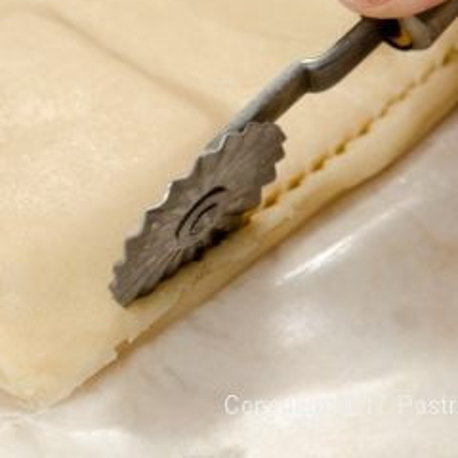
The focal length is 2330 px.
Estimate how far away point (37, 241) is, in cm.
37.6
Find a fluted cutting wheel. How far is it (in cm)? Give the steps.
Pixel: (199, 208)
Endpoints: (113, 294), (279, 128)
Size in the image = sqrt((279 - 113)**2 + (294 - 128)**2) = 235 px
Real size ~ 3.7 cm
Depth = focal length * real size / size in the image = 2330 * 3.7 / 235 = 36.7 cm
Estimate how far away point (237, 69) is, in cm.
39.9
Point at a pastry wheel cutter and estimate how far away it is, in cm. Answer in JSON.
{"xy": [262, 147], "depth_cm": 37.0}
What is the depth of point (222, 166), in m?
0.366
